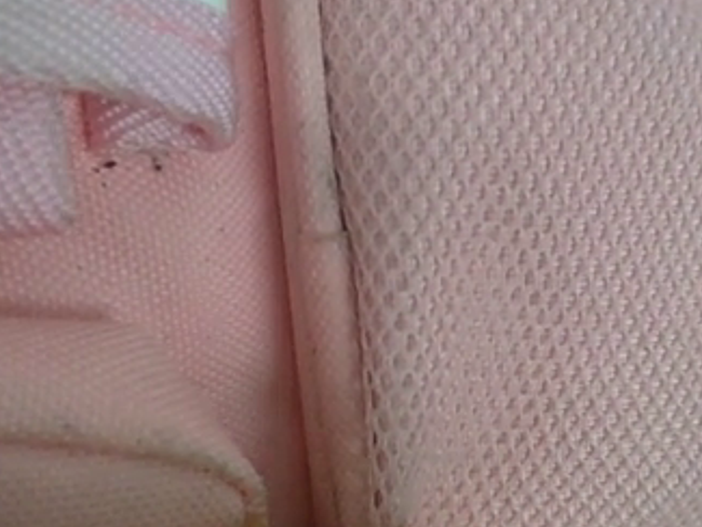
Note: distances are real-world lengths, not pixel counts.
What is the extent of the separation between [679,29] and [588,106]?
0.02m

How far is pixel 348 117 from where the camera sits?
8.6 centimetres

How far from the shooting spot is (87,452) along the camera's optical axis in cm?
7.2

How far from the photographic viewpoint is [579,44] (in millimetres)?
92

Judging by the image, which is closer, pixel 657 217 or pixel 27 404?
pixel 27 404

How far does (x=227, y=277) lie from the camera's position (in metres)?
0.09

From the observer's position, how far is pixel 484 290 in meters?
0.09

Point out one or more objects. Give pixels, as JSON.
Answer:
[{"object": "mesh pocket", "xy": [646, 191]}]

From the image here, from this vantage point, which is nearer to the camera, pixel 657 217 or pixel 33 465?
pixel 33 465

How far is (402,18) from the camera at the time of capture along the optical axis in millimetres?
85

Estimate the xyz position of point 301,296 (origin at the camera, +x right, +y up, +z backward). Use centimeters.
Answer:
(-0.5, -0.4, -8.9)

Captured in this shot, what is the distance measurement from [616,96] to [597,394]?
0.03 metres

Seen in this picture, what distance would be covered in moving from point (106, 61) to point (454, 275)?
0.134ft

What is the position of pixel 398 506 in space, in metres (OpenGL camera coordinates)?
(0.005, -0.026, -0.089)

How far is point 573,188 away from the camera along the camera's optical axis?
0.301ft

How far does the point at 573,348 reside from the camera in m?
0.09

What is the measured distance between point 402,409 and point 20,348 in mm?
38
